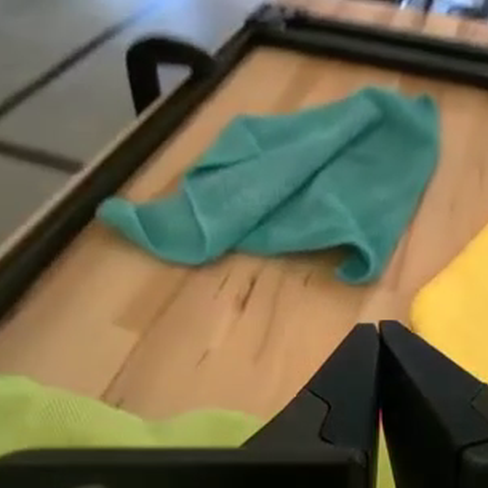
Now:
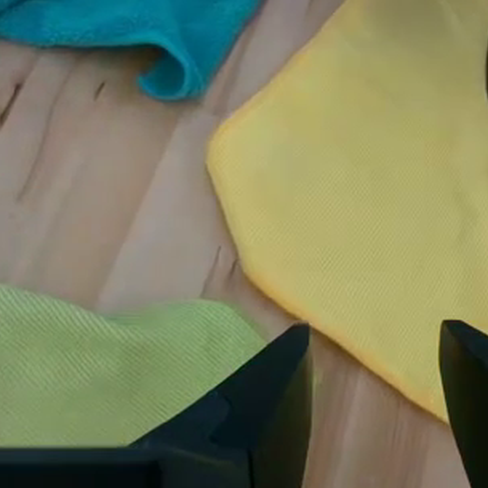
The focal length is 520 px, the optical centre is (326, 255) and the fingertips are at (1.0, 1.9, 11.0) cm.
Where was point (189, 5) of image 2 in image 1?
[366, 217]
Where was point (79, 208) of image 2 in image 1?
[299, 365]
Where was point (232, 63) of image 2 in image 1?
[400, 253]
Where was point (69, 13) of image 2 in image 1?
[286, 231]
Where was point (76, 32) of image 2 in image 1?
[293, 242]
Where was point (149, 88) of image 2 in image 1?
[343, 276]
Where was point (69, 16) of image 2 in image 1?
[287, 233]
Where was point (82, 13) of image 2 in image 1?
[295, 230]
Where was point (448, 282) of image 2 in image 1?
out of view
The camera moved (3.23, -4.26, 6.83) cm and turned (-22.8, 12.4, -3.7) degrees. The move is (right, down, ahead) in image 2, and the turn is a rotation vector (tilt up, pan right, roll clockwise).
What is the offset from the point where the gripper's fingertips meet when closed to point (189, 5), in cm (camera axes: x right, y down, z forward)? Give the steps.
Match in image 1: (366, 217)
Lens distortion: small
Without the rotation = (366, 217) rotated by (22.8, -12.4, 3.7) degrees = (259, -12)
Shift in x = 259 - 189 = 70 px
Pixels from centre = 259 - 326 = -67 px
Depth = (focal length * move right - pixels from centre * move ahead) / shift = (520 * 3.23 - (-67) * 6.83) / 70 = (1679.6 - (-457.61)) / 70 = 2137.21 / 70 = 30.5 cm
Right of the camera = (x - centre x) * depth / focal length = (189 - 326) * 30.5 / 520 = -8.0 cm
Down from the camera = (y - centre y) * depth / focal length = (5 - 255) * 30.5 / 520 = -14.7 cm
Offset = (right, down, depth) - fingertips = (-8.0, -14.7, 30.5) - (1.0, 1.9, 11.0) = (-9.0, -16.6, 19.5) cm
Between the fingers? no
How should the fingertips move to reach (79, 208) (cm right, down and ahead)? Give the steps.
Match in image 1: (299, 365)
Lens distortion: small
Without the rotation = (299, 365) rotated by (22.8, -12.4, 3.7) degrees = (181, 149)
Shift in x = 181 - 79 = 102 px
Pixels from centre = 181 - 326 = -145 px
Depth = (focal length * move right - pixels from centre * move ahead) / shift = (520 * 3.23 - (-145) * 6.83) / 102 = (1679.6 - (-990.35)) / 102 = 2669.95 / 102 = 26.2 cm
Right of the camera = (x - centre x) * depth / focal length = (79 - 326) * 26.2 / 520 = -12.4 cm
Down from the camera = (y - centre y) * depth / focal length = (208 - 255) * 26.2 / 520 = -2.4 cm
Offset = (right, down, depth) - fingertips = (-12.4, -2.4, 26.2) - (1.0, 1.9, 11.0) = (-13.4, -4.3, 15.2) cm
Between the fingers? no
